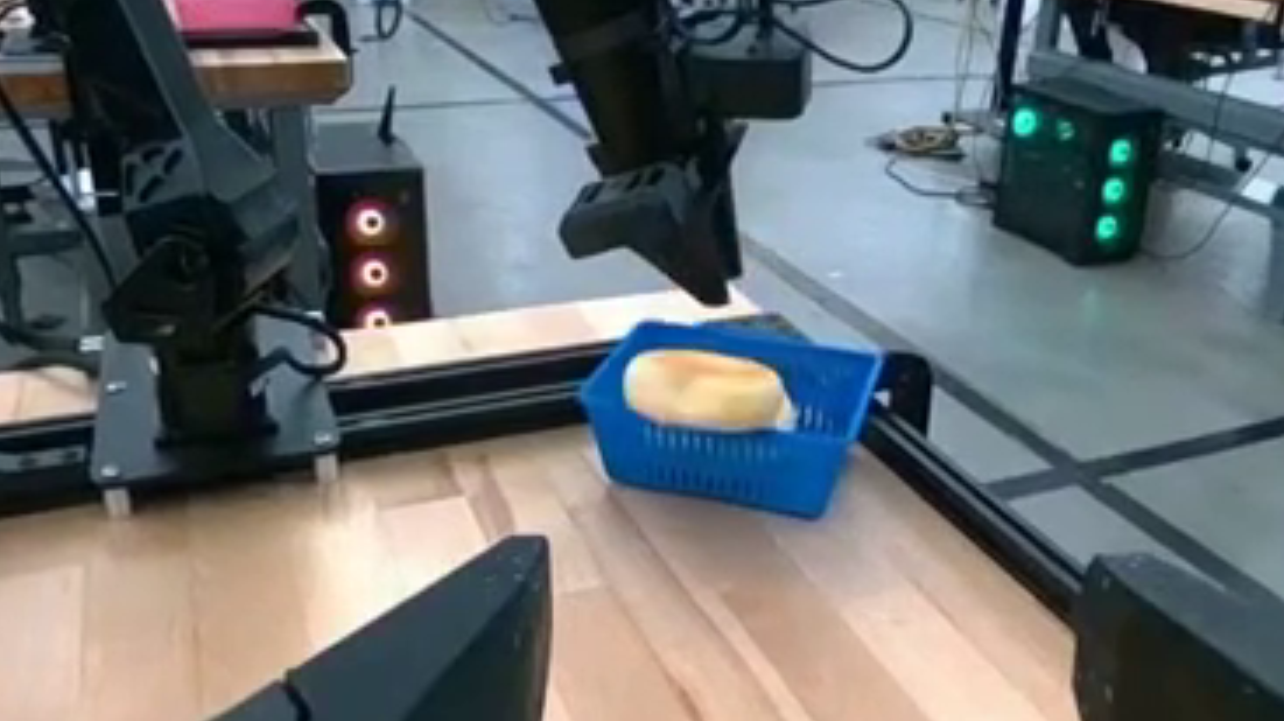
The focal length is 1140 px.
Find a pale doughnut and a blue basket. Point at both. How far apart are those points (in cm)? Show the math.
Pale doughnut: pixel (694, 386), depth ≈ 62.4 cm
Blue basket: pixel (771, 470), depth ≈ 62.3 cm
Difference in the image plane ≈ 6.2 cm
Depth difference = 62.4 − 62.3 = 0.1 cm
Total distance = √(difference in the image plane² + depth difference²) = √(6.2² + 0.1²) = 6.2 cm
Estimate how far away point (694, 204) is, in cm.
53.8
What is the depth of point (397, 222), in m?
2.565
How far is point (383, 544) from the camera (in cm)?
58.8
